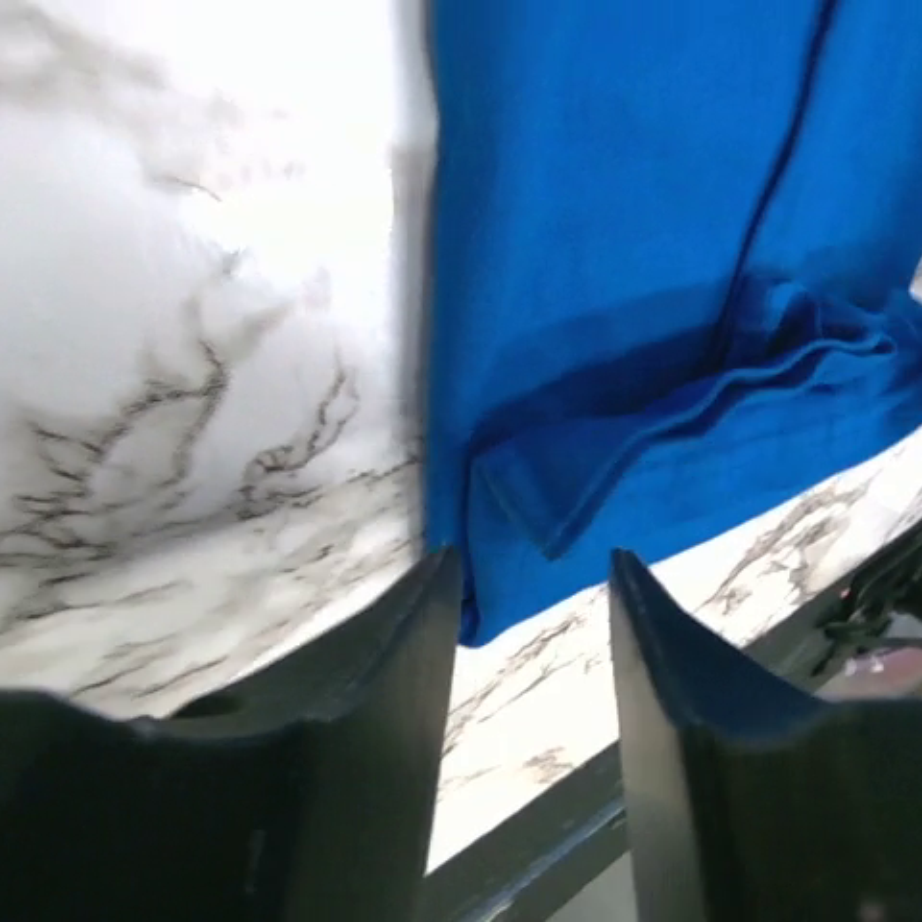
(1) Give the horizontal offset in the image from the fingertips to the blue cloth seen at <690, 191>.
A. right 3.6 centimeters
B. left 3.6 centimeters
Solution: A
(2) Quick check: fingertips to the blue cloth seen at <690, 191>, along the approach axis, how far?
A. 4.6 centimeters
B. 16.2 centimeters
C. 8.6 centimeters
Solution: C
